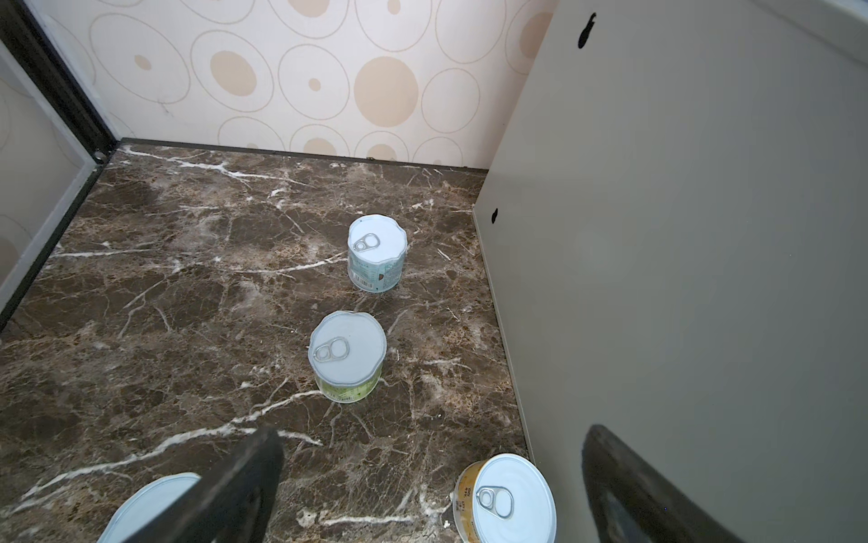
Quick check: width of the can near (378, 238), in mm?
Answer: About 69 mm.
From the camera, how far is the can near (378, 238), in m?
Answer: About 0.380 m.
